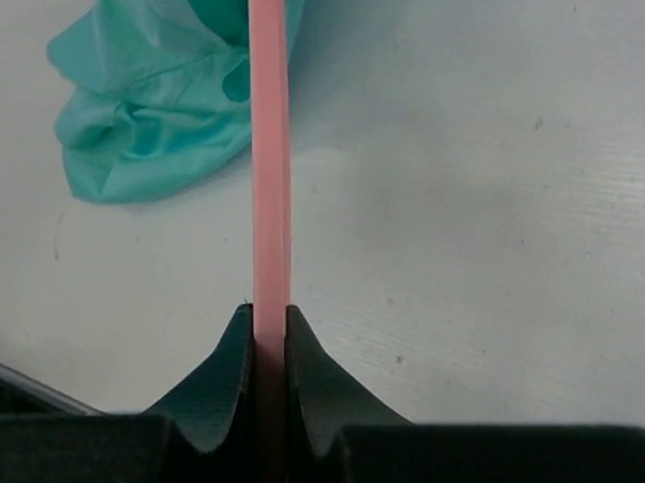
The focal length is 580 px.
What is the depth value of the surface at <386, 269>?

~368 mm

Does the surface at <441, 354> or the surface at <98, 373> sit farther from the camera?

the surface at <98, 373>

whether the surface at <386, 453> is farther from the viewer than the surface at <409, 213>
(Y/N)

N

Need depth of the surface at <339, 15> from the camera.

~393 mm

Roughly how far is the surface at <409, 213> from the surface at <339, 15> in the actual scene?

~147 mm

Tell me if the surface at <398, 146> is beyond 200 mm from the camera. (Y/N)

Y

Next, the distance between the surface at <98, 373> and the surface at <441, 354>.

~287 mm

